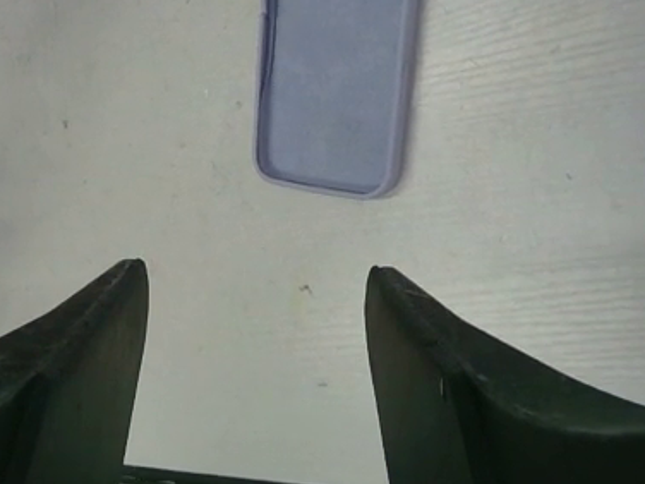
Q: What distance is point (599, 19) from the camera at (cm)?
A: 26.5 centimeters.
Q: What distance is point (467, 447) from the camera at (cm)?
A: 7.9 centimeters.
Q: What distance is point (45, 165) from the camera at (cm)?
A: 42.0 centimeters.
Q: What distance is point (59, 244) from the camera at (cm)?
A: 42.8 centimeters.
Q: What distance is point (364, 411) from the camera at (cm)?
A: 34.7 centimeters.
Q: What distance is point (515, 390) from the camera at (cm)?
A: 8.1 centimeters.
